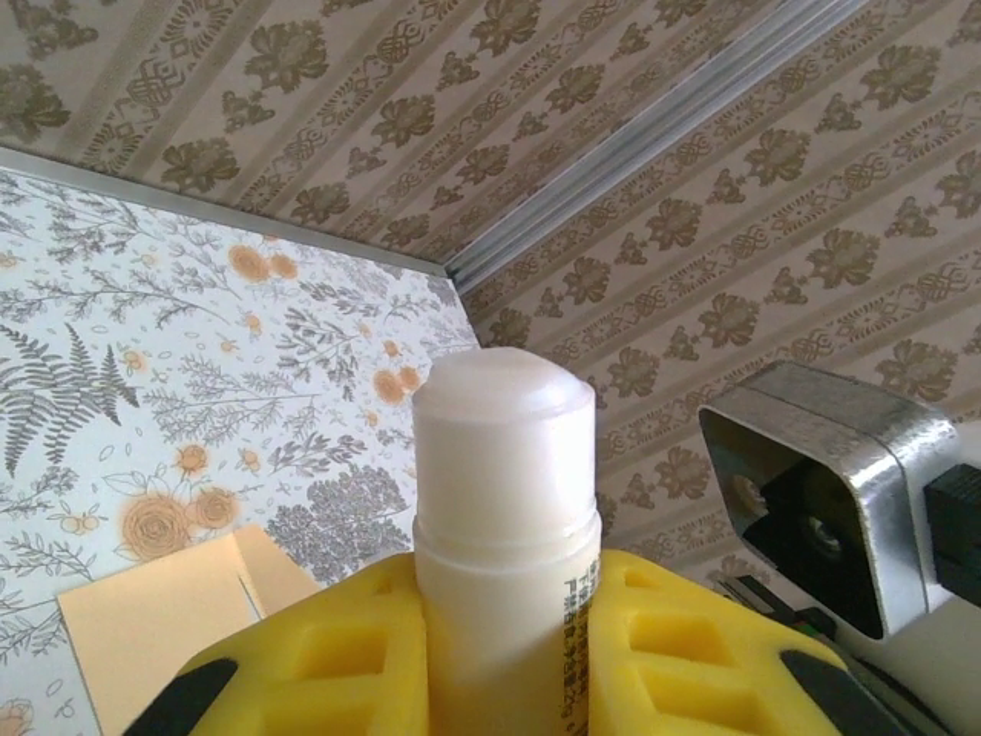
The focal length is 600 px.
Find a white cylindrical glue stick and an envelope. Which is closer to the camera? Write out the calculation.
White cylindrical glue stick: pixel (506, 529), depth ≈ 7.0 cm
Envelope: pixel (138, 621), depth ≈ 34.4 cm
Comparison: 7.0 < 34.4
Closer to the camera: white cylindrical glue stick
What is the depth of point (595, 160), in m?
0.780
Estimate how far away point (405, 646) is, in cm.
6.8
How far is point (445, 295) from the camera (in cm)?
81.9
